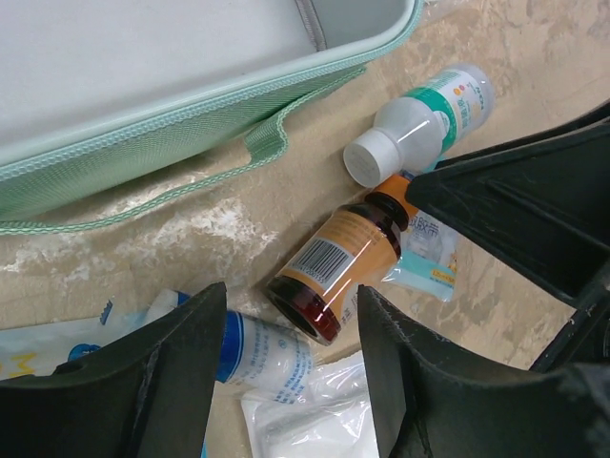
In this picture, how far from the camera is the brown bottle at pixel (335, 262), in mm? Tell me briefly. It's 180mm away.
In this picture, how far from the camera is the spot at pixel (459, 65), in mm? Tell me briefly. It's 231mm away.
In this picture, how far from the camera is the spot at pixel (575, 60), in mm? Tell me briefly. It's 352mm away.
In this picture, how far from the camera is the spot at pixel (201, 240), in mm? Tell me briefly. It's 191mm away.
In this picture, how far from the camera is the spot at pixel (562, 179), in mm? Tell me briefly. It's 138mm away.
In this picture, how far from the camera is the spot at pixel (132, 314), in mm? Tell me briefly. It's 174mm away.
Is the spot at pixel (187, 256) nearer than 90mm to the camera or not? Nope.
